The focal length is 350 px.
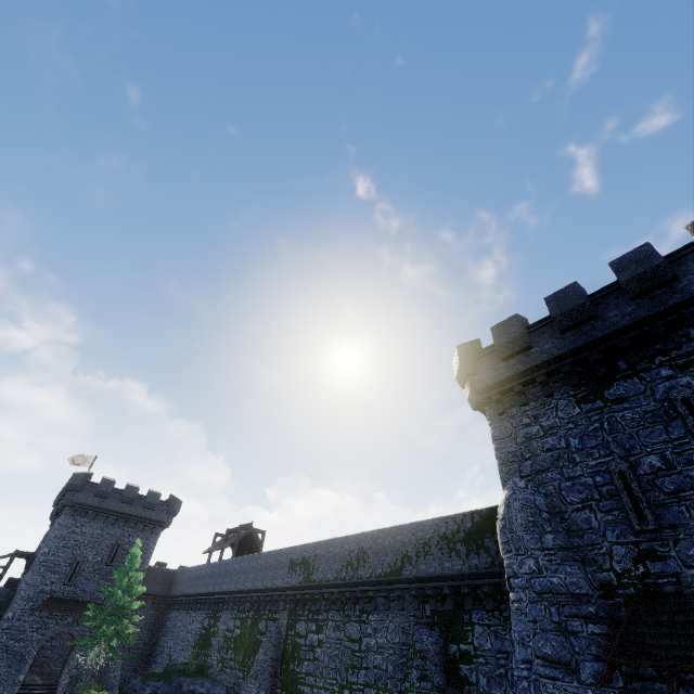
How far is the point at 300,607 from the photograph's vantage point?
22.9 m

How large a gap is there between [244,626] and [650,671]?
27.5 m

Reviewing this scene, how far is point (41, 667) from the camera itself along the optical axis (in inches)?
1377

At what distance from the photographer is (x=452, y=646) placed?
15.0 m

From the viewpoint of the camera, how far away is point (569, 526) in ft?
36.8

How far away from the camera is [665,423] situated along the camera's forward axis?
34.8 ft

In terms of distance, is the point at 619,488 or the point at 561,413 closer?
the point at 619,488

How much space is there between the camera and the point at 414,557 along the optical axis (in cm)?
1788

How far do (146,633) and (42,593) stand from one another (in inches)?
464

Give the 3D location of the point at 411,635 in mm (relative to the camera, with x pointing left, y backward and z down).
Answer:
(-3088, -16609, 13832)

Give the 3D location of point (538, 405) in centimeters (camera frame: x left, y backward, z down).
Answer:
(-769, -1395, 233)

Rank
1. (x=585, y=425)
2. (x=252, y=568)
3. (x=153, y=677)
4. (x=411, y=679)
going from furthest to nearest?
1. (x=252, y=568)
2. (x=153, y=677)
3. (x=411, y=679)
4. (x=585, y=425)

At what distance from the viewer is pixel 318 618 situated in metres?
21.5

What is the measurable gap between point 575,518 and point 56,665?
52.1 m

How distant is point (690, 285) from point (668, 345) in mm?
2101

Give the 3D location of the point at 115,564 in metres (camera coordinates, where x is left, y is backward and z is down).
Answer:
(24.12, -36.16, 22.65)

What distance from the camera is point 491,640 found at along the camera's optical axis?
1405 centimetres

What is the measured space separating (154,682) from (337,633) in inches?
522

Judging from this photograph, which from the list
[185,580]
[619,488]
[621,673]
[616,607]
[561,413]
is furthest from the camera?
[185,580]

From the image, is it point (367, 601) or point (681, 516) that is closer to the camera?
point (681, 516)

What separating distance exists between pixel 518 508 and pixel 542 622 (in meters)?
3.24

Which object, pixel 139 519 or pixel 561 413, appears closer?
pixel 561 413

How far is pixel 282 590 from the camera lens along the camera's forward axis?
24766mm
